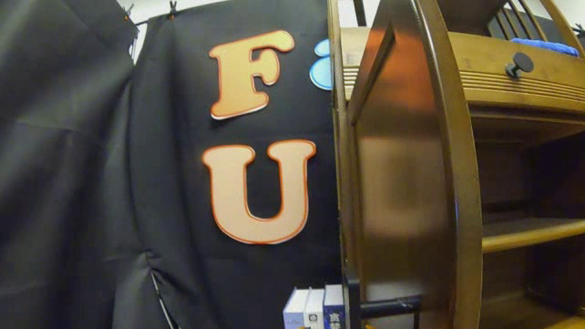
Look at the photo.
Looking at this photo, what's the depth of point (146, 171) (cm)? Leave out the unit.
79.5

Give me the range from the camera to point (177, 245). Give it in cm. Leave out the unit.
79.7

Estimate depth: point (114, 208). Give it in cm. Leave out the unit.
69.0

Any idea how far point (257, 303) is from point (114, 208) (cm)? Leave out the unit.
52.2

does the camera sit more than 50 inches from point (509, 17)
Nope.

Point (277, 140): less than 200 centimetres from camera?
Yep.

